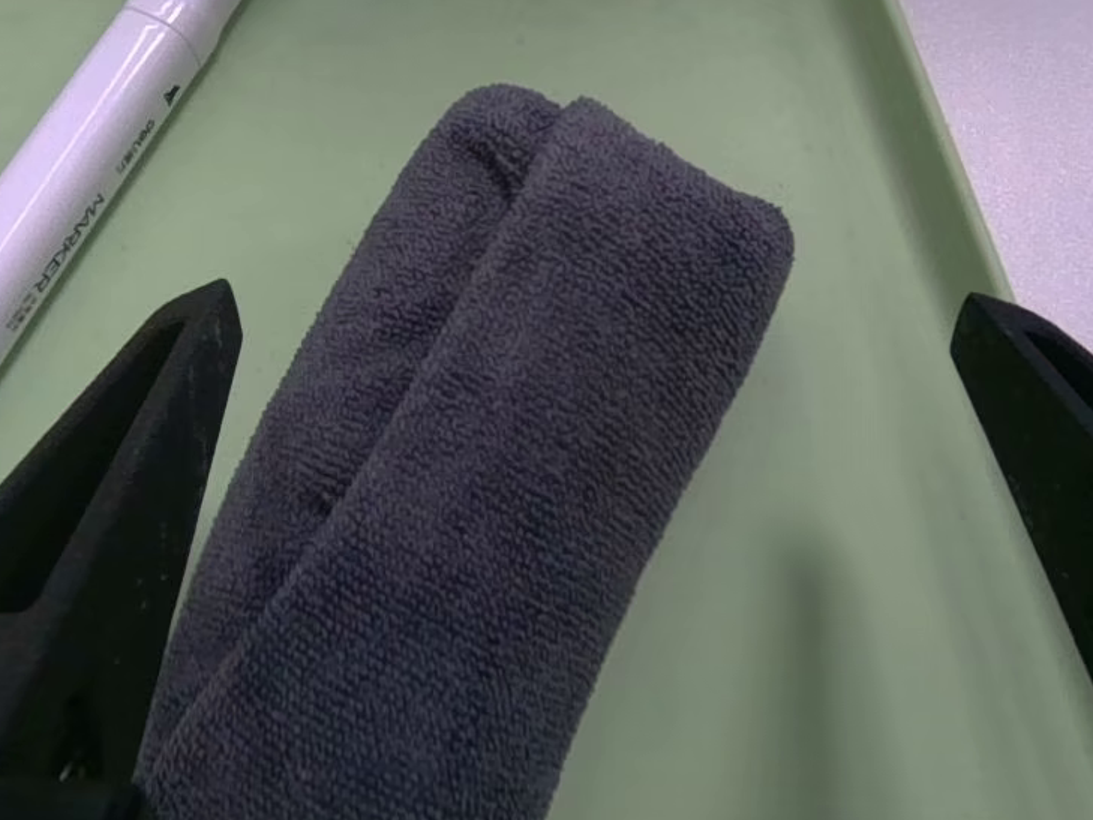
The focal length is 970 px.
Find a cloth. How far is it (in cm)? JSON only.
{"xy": [483, 432], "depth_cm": 12.1}
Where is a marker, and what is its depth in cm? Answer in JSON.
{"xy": [33, 221], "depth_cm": 16.8}
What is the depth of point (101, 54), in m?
0.18
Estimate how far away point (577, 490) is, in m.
0.12
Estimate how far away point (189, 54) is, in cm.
18.6
